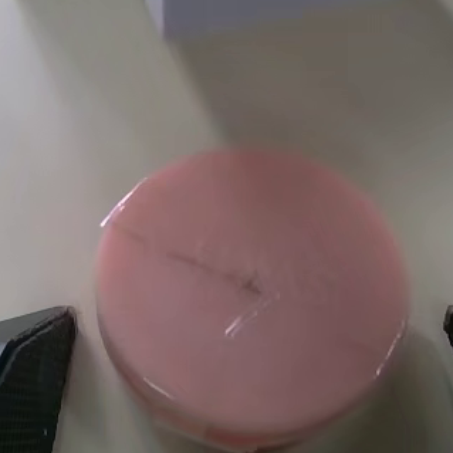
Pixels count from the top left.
**What distance is the pink makeup sponge from the camera at? Answer in cm. A rough figure will do.**
Around 9 cm.

**Looking at the picture, what's the actual width of the pink makeup sponge? Answer in cm. A rough figure will do.**
Around 5 cm.

